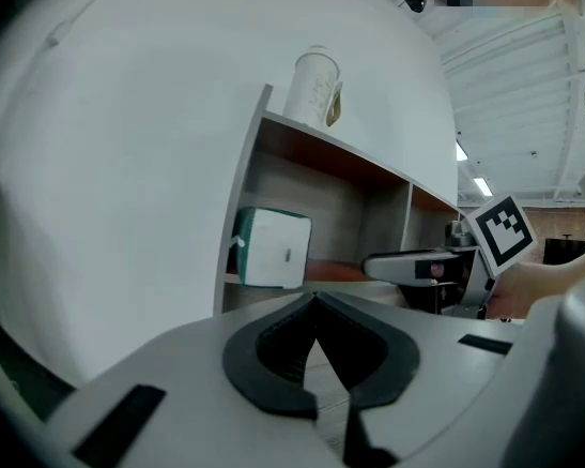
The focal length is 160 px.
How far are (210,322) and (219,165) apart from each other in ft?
0.974

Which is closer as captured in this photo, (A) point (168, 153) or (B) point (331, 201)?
(A) point (168, 153)

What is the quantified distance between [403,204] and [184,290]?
49.0cm

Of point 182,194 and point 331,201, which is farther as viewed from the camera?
point 331,201

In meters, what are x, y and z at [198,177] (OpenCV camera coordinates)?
(-0.184, -0.105, 0.281)

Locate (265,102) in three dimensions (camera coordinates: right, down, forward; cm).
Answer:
(-4.0, -17.3, 17.4)

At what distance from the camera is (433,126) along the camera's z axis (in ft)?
1.503

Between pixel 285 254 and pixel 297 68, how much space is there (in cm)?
32.5

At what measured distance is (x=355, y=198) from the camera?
388 mm

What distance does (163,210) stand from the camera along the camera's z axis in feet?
0.892

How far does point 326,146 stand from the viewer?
0.221m

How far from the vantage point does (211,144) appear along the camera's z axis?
27.5 cm

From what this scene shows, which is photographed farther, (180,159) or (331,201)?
(331,201)

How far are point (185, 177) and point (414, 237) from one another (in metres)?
0.678

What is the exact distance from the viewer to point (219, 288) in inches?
7.64

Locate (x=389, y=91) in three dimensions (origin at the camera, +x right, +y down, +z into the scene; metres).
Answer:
(0.325, -0.485, 0.368)

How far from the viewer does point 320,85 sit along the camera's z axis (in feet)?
0.667

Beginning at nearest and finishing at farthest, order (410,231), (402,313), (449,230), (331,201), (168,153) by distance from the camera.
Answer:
1. (402,313)
2. (449,230)
3. (168,153)
4. (331,201)
5. (410,231)

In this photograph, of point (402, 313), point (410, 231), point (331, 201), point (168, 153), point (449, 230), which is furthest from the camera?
point (410, 231)

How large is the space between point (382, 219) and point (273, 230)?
28.0 cm

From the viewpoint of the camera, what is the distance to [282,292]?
0.353 m

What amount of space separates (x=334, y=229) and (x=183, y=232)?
0.327 meters

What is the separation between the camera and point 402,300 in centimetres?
50.1
